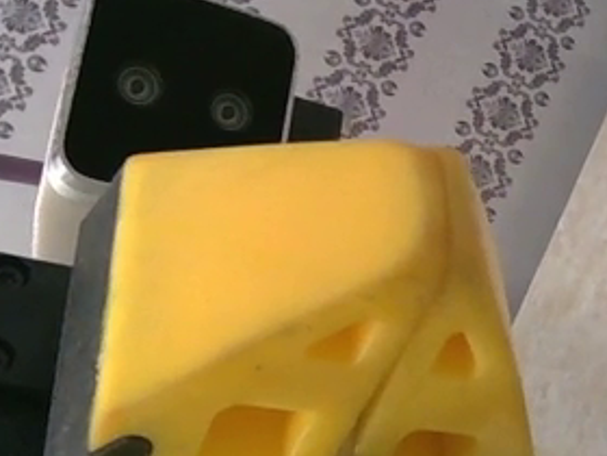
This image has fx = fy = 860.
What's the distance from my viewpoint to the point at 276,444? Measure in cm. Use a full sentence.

In this image, the depth of the point at 276,444 is roughly 8.9 cm.

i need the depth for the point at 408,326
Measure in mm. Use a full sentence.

The z-distance from the camera to the point at 408,326 is 80 mm.

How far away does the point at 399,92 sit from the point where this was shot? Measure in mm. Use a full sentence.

The range from the camera to the point at 399,92 is 762 mm.

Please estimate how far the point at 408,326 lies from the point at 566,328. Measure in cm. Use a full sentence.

Measured point to point, the point at 408,326 and the point at 566,328 are 56.3 cm apart.

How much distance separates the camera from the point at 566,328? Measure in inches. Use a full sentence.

From where the picture was taken, the point at 566,328 is about 23.9 in away.

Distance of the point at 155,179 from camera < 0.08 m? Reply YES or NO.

NO.

